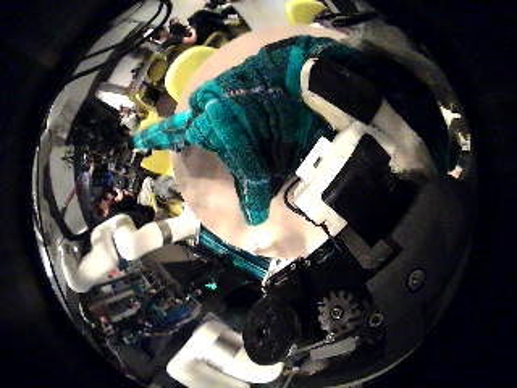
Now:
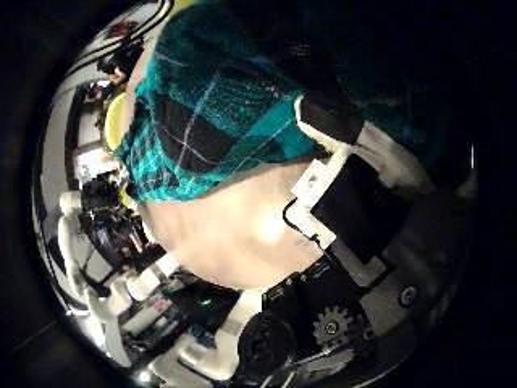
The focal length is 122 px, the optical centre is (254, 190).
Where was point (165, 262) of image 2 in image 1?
[178, 224]
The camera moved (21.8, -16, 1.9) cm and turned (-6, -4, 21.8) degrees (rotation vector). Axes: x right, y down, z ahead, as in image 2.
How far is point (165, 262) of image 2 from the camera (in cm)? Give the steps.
Same point in image 1: (178, 224)
Lens distortion: too large to triangulate
Depth ≈ 45.0 cm
